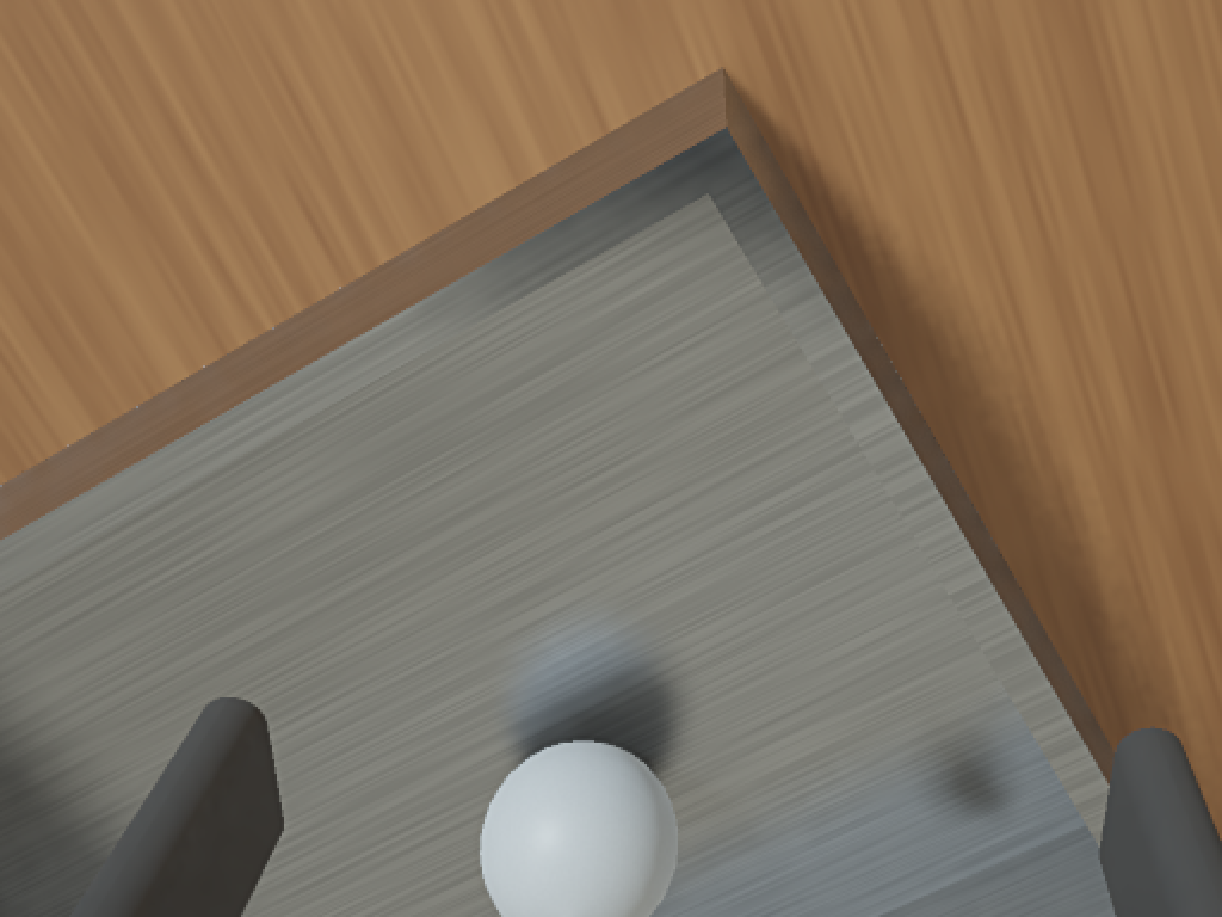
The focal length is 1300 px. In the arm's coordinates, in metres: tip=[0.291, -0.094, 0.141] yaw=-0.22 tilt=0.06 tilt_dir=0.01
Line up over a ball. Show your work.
Ball: pixel (578, 839)
Going straight down, the gripper lands at: (698, 328)
Error right in the picture ≈ -0.022 m
Error up in the picture ≈ -0.090 m
Picture right, in the arm's axes = (cos(yaw), sin(yaw)) = (cos(-0.22), sin(-0.22)) = (0.976, -0.218)
Picture up, in the arm's axes = (-sin(yaw), cos(yaw)) = (0.218, 0.976)
Move = error right × picture right + error up × picture up = -0.022 × (0.976, -0.218) + (-0.090) × (0.218, 0.976) = (-0.041, -0.083) m
Target = tip + move = (0.291, -0.094) + (-0.041, -0.083) = (0.250, -0.177) m
Distance to move = √((-0.041)² + (-0.083)²) = 0.093 m
Lined up before moving (within 0.02 m)? 0.093 ≥ 0.02, so no
